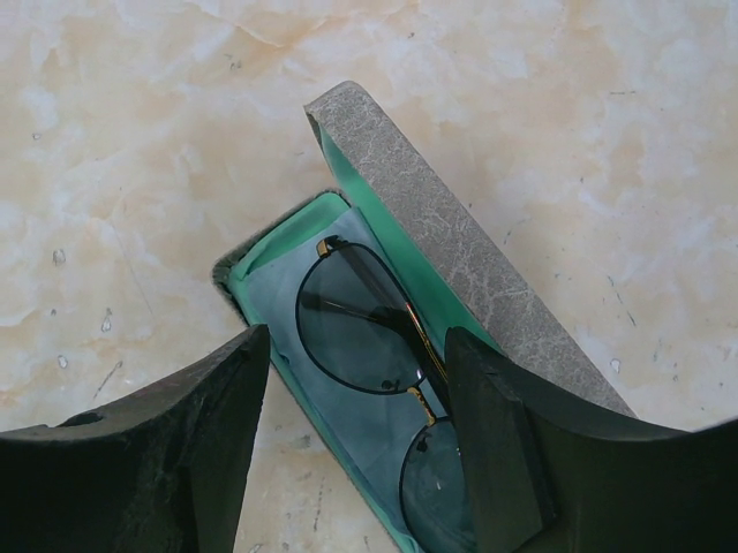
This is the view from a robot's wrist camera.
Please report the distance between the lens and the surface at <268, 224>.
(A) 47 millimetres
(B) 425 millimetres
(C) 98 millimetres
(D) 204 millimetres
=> D
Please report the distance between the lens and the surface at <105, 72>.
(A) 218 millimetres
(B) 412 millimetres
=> A
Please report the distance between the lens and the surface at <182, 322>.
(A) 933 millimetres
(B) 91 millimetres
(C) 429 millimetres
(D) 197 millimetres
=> D
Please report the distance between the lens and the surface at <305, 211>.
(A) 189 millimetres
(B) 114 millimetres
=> A
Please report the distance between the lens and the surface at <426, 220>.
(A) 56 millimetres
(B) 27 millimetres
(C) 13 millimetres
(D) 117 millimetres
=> D
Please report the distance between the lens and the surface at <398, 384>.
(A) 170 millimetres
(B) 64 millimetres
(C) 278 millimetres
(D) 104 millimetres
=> A
